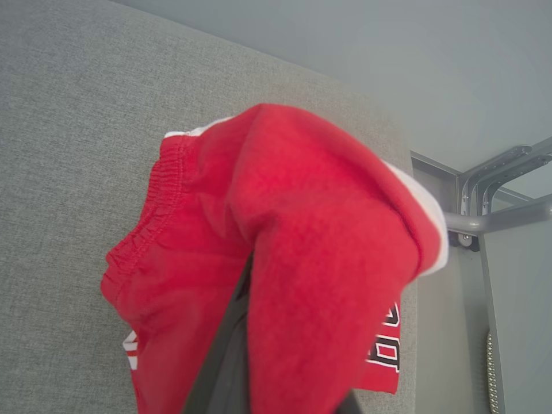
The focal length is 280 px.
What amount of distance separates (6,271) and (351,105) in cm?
33.9

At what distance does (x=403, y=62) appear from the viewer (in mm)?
546

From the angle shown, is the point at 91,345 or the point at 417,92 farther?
the point at 417,92

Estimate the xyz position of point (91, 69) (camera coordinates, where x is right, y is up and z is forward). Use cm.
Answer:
(-15.1, 11.2, 23.5)

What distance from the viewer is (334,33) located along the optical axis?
1.717ft

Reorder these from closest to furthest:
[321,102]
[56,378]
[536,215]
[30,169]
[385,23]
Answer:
[56,378] < [30,169] < [321,102] < [385,23] < [536,215]

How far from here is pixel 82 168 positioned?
0.20 meters

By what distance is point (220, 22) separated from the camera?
526 mm

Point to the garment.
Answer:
(314,218)

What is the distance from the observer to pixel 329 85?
1.101 feet

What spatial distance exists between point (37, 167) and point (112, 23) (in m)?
0.16

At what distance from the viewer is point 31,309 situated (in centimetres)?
16.3

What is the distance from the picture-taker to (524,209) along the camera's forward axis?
0.62 metres

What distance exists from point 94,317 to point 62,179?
0.10m

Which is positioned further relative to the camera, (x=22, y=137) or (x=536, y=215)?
(x=536, y=215)

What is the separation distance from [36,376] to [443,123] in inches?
30.19

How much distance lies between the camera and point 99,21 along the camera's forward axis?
0.26 m

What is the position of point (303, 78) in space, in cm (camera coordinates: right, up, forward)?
(2.9, 14.0, 32.5)

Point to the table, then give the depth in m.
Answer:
[4, 173], 0.184 m

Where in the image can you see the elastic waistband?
[153,230]
